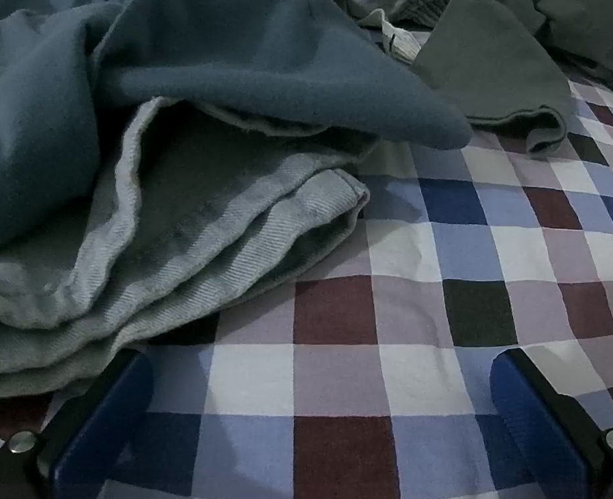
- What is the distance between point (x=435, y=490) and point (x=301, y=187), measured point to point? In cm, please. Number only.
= 9.5
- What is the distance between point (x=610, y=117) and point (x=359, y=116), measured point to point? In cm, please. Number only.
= 22.8
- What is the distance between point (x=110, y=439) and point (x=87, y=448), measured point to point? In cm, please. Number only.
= 1.0
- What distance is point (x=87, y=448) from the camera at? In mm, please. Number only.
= 70
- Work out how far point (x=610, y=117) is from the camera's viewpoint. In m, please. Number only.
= 0.217
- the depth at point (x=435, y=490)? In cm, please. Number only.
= 8.1
